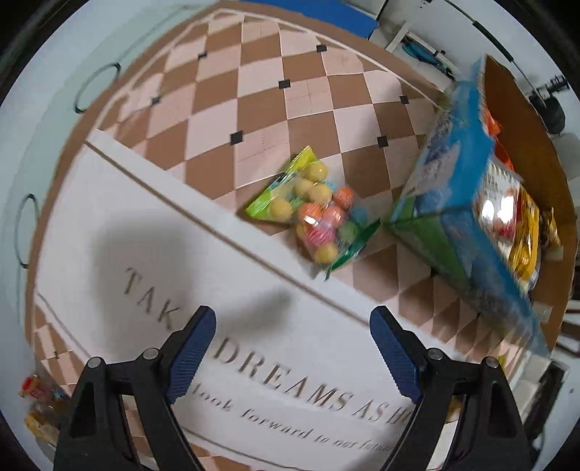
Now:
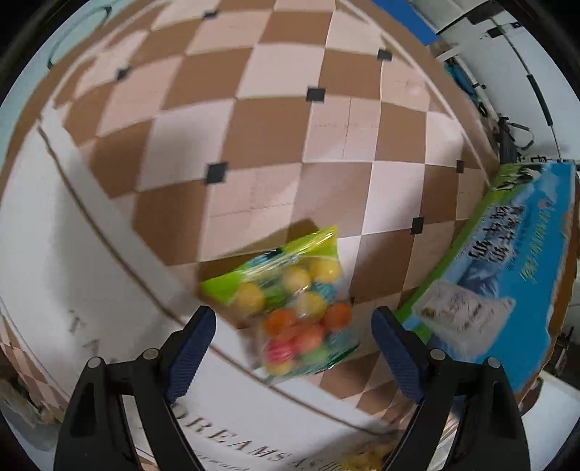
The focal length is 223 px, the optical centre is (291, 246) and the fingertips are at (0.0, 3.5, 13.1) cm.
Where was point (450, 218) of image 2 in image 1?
[410, 134]
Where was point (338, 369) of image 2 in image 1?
[363, 267]
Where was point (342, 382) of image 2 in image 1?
[372, 284]
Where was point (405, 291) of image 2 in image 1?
[394, 188]
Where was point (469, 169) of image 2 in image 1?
[414, 99]
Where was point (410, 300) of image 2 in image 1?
[401, 194]
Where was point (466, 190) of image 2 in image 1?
[417, 114]
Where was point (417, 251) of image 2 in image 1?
[391, 159]
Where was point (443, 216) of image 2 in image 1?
[403, 133]
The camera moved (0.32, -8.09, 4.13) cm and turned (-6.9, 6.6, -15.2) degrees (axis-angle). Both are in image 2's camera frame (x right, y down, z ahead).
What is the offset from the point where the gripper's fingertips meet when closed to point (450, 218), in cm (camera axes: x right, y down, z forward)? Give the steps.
In image 1: (410, 134)
Lens distortion: too large to triangulate
Depth ≈ 14.2 cm
Right of the camera ≈ 12.4 cm
Down from the camera ≈ -2.2 cm
From the fingertips = (right, down, depth) − fingertips = (12.4, -2.2, 14.2) − (0.0, 3.5, 13.1) = (12.4, -5.7, 1.1) cm
Between the fingers? no
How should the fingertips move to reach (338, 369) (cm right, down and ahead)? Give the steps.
In image 1: (363, 267)
Lens distortion: too large to triangulate
Depth ≈ 13.6 cm
Right of the camera ≈ 3.3 cm
Down from the camera ≈ 8.6 cm
From the fingertips = (right, down, depth) − fingertips = (3.3, 8.6, 13.6) − (0.0, 3.5, 13.1) = (3.3, 5.1, 0.5) cm
Between the fingers? no
